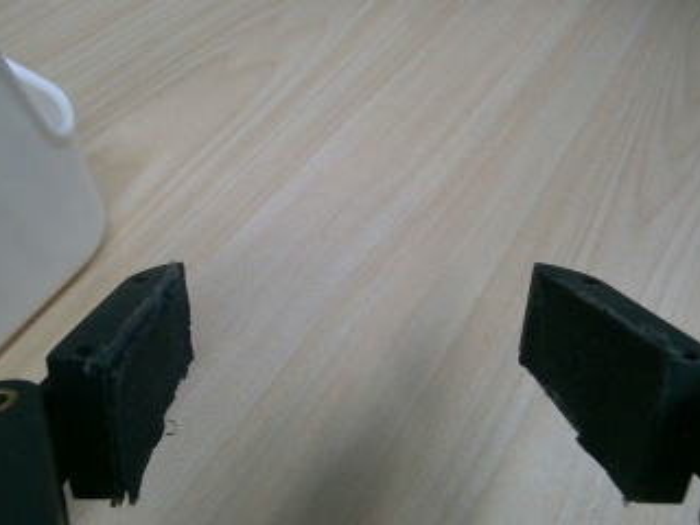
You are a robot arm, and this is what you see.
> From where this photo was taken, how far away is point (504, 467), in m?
The depth is 0.140 m.
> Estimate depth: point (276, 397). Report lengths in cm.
14.3 cm from the camera.
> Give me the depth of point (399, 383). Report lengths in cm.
14.9 cm, roughly.
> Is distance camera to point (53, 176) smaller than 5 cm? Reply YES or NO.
NO
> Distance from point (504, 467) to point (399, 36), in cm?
19.8 cm or so.
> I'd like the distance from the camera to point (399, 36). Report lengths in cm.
Maybe 23.7 cm.
